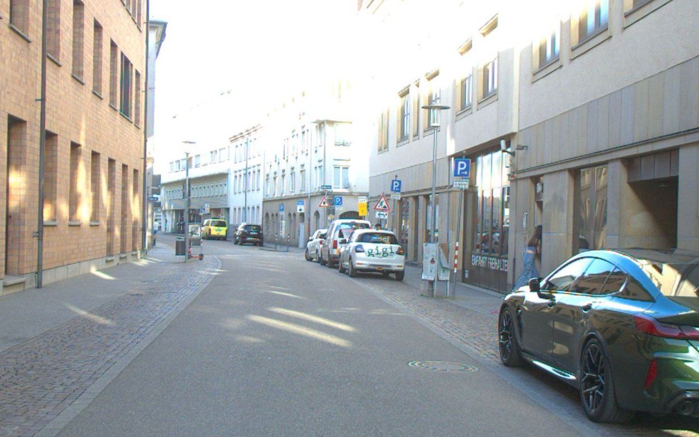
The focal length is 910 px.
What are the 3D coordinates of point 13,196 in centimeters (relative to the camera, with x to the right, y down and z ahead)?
(-722, -45, 1933)

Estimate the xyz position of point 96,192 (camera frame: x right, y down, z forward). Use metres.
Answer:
(-7.96, -0.79, 28.33)

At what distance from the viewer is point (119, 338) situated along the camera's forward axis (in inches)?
462

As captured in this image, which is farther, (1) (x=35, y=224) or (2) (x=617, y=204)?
(1) (x=35, y=224)

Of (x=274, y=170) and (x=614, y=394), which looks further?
(x=274, y=170)

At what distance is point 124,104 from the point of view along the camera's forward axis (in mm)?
34215

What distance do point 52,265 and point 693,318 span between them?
17964 millimetres

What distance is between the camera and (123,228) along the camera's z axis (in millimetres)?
34261

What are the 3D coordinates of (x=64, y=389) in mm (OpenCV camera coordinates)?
(-2593, 1489, 8191)

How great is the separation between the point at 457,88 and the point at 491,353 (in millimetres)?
19873

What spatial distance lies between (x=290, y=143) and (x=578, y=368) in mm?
59402

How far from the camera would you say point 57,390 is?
8.18 metres

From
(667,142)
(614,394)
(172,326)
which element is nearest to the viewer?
(614,394)

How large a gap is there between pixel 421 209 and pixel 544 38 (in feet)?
48.3

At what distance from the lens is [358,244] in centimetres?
2843

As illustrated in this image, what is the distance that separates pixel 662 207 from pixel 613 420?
9268mm

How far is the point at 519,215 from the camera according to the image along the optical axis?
76.4ft

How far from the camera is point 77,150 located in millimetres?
25340

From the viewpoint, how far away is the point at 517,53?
76.7 ft

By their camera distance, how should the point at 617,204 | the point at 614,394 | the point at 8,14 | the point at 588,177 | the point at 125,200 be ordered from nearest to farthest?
the point at 614,394
the point at 617,204
the point at 8,14
the point at 588,177
the point at 125,200

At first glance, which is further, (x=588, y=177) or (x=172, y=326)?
(x=588, y=177)

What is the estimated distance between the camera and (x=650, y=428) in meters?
6.93

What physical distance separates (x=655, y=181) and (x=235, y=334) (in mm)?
8165
